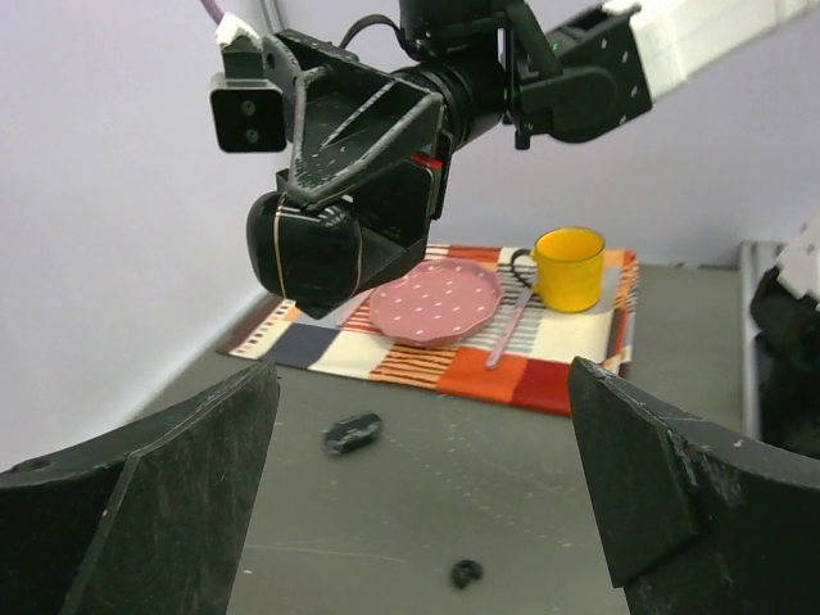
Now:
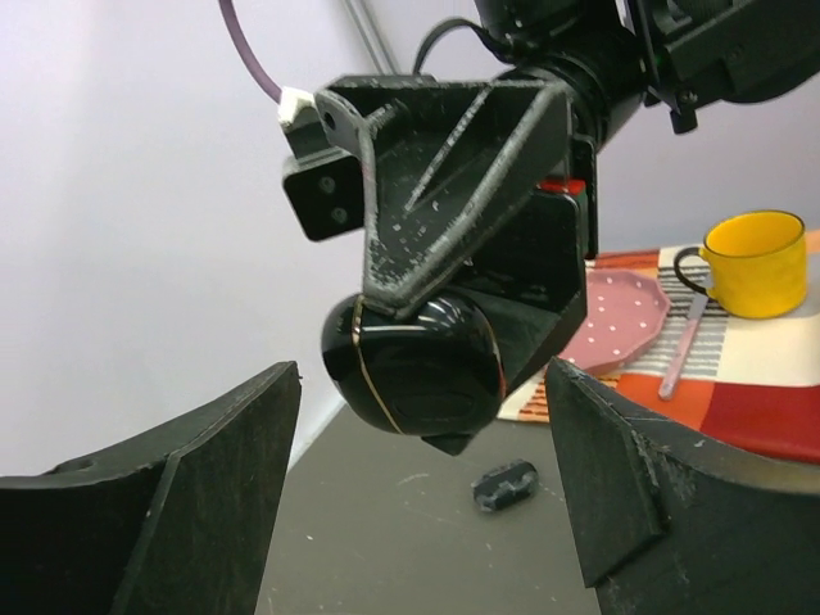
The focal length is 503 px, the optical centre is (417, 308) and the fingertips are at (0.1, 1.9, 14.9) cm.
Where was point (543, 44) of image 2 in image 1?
[440, 56]
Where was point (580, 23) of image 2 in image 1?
[469, 49]
